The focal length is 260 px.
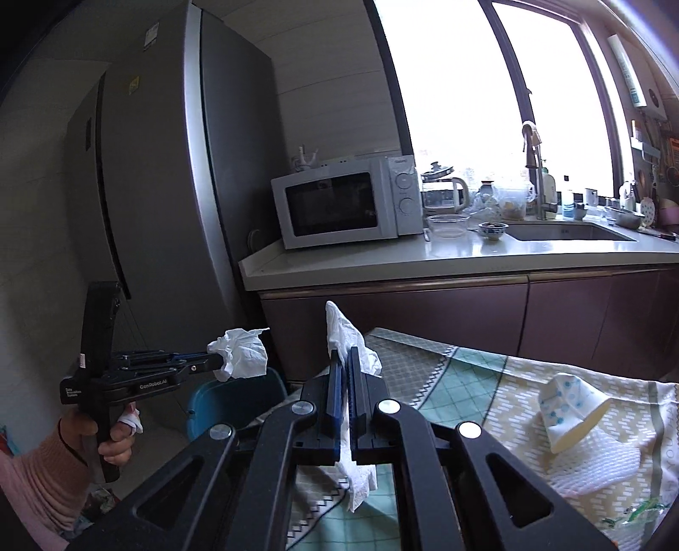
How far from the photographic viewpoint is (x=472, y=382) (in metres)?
0.304

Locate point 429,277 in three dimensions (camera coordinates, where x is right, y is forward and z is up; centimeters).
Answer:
(20.1, 57.3, 3.6)

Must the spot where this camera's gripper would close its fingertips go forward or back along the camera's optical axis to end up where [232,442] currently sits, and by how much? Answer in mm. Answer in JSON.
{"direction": "back", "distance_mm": 71}

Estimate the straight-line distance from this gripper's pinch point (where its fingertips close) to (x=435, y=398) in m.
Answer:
0.228

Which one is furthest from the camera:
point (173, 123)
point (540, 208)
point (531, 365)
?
point (540, 208)

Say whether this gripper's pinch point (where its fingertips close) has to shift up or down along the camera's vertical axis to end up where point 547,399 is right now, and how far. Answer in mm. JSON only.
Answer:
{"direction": "down", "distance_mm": 81}

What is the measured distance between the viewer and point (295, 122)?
37.61 inches

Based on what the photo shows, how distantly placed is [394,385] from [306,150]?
879 millimetres

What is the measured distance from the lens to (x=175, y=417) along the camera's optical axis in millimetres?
1010

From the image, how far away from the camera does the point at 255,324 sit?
0.732 metres

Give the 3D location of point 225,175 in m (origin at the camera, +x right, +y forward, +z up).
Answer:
(-0.315, 0.611, 0.322)

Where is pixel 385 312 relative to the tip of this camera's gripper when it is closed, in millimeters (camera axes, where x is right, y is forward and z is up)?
(106, 490, -10)

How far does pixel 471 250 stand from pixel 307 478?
0.573 metres

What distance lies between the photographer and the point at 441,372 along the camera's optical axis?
33.9 cm

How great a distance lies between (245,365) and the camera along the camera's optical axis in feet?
0.847

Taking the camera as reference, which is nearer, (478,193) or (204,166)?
(204,166)

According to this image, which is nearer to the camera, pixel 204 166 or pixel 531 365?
pixel 531 365

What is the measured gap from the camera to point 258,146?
0.776 meters

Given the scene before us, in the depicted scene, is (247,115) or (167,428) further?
(167,428)

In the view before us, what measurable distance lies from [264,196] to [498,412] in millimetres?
869

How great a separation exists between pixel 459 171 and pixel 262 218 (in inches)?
29.70

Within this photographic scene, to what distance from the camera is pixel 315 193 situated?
2.410 feet

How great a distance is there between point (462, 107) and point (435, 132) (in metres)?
0.206

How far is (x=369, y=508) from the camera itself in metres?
0.178

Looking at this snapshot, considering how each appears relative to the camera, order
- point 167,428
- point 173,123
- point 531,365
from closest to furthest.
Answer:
point 531,365, point 173,123, point 167,428

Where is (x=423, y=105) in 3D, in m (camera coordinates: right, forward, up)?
(0.382, 0.934, 0.870)

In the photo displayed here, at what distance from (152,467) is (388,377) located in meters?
1.458
